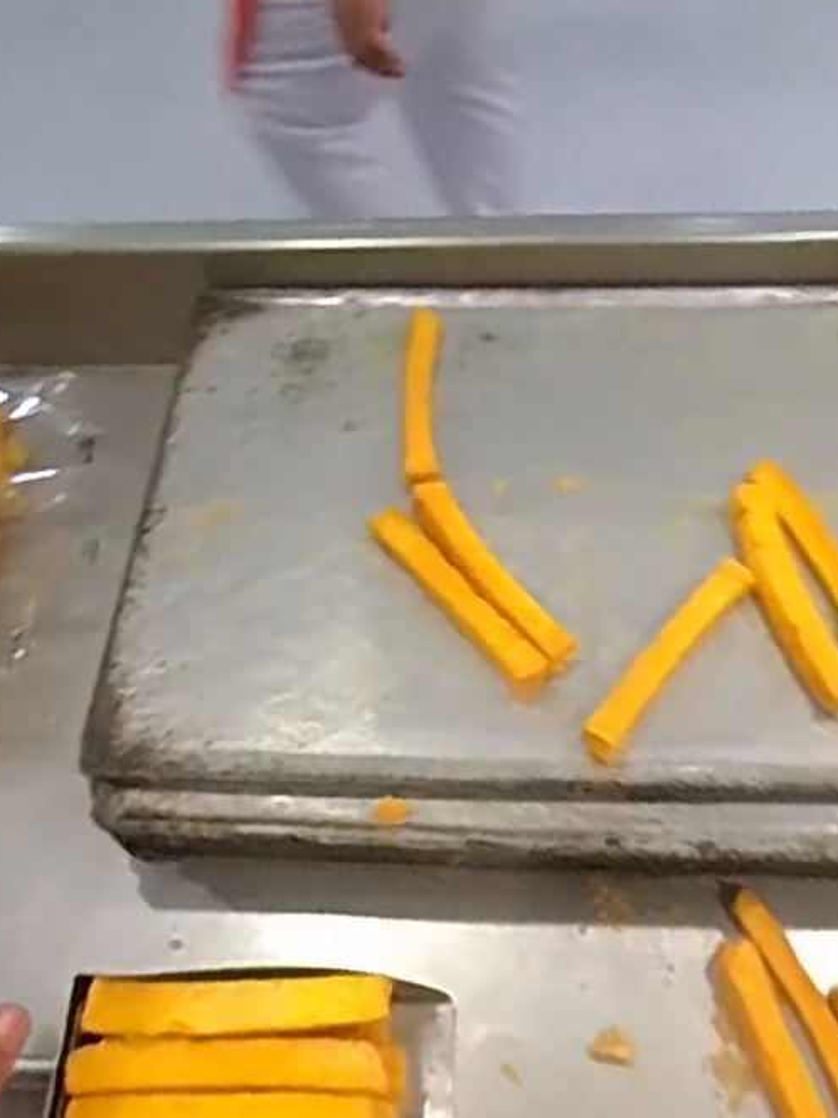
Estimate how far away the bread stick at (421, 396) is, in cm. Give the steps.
Endpoints: (421, 308), (420, 482)
Actual span ≈ 10.2 cm
Span in the image = √((421 − 420)² + (482 − 308)²) = 174 px
Focal length ≈ 1090 px
Depth = focal length × actual span / span in the image = 1090 × 10.2 / 174 = 63.9 cm
